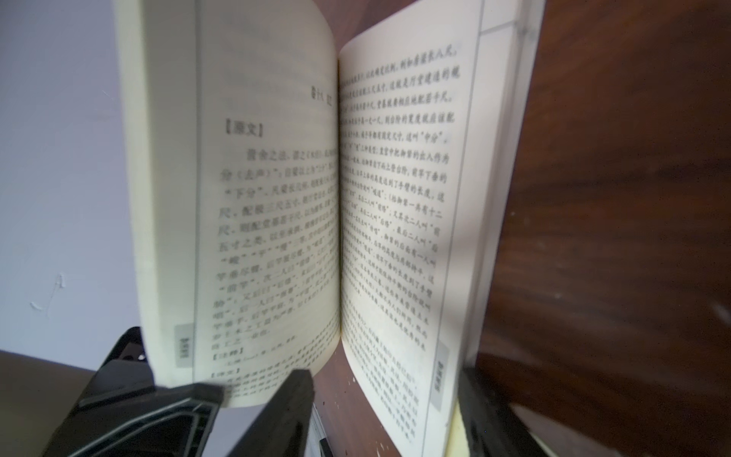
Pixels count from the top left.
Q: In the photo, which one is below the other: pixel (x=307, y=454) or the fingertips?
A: pixel (x=307, y=454)
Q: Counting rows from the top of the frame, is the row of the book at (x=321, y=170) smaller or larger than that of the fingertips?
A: smaller
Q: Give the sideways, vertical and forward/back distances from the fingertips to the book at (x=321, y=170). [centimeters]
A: 3.1 to the left, 5.4 up, 7.1 forward
